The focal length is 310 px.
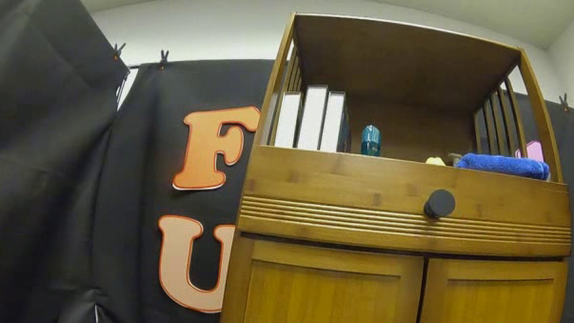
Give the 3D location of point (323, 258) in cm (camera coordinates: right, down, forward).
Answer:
(4.9, 14.9, 39.2)

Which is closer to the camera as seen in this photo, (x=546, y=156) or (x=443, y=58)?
(x=546, y=156)

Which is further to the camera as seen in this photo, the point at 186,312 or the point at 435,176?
the point at 186,312

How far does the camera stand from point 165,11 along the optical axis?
1915 mm

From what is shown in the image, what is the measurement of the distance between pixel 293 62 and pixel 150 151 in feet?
1.971

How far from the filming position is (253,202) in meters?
0.436

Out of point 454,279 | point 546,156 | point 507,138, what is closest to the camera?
point 454,279

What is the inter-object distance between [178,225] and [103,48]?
0.818 meters

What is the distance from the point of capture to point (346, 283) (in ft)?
1.227

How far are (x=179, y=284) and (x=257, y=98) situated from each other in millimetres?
721

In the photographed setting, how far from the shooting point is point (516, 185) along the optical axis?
1.280 feet

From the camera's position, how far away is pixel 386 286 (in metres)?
0.365

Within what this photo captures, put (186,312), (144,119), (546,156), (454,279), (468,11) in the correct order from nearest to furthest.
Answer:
1. (454,279)
2. (546,156)
3. (186,312)
4. (144,119)
5. (468,11)

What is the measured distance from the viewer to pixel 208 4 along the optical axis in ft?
6.222

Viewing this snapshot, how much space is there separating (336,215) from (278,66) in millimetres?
350

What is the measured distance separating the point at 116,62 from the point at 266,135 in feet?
3.008

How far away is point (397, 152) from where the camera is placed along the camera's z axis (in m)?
0.830

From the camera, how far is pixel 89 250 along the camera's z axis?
2.603 ft

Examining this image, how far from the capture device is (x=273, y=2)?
188.5 centimetres

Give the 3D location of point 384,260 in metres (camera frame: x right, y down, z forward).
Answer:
(0.133, 0.152, 0.381)

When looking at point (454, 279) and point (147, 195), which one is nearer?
point (454, 279)

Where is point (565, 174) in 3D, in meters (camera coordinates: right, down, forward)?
(0.946, 0.017, 0.716)

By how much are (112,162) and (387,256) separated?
0.936m
